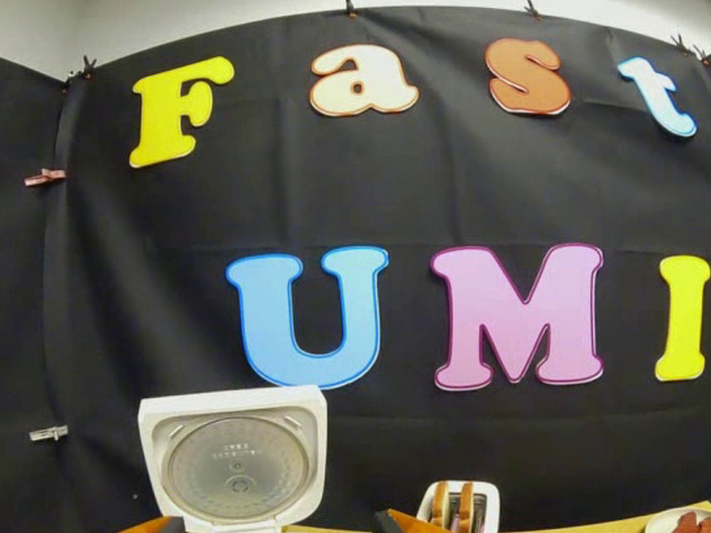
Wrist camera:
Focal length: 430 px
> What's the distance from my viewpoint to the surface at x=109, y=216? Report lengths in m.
The camera is 0.877 m from the surface at x=109, y=216.
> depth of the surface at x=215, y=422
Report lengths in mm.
Depth: 452 mm.
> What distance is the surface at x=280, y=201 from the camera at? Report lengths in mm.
Roughly 848 mm from the viewpoint.
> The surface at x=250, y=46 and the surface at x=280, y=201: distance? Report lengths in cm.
Approximately 49.1 cm.
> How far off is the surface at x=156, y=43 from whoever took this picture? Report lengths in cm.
It's roughly 95.0 cm from the lens.
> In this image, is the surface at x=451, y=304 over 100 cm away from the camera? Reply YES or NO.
NO
